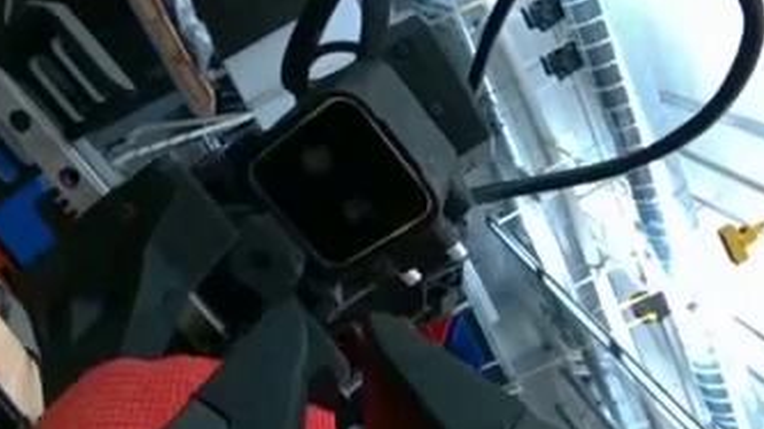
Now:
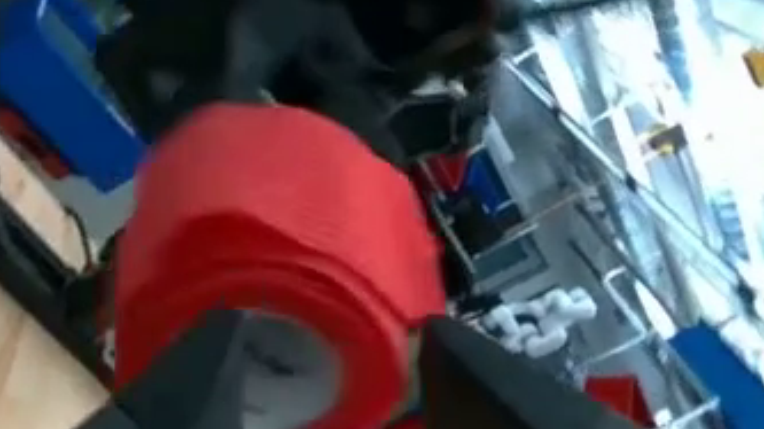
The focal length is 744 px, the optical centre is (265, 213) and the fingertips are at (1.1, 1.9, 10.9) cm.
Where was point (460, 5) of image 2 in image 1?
[394, 201]
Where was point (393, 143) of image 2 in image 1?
[352, 326]
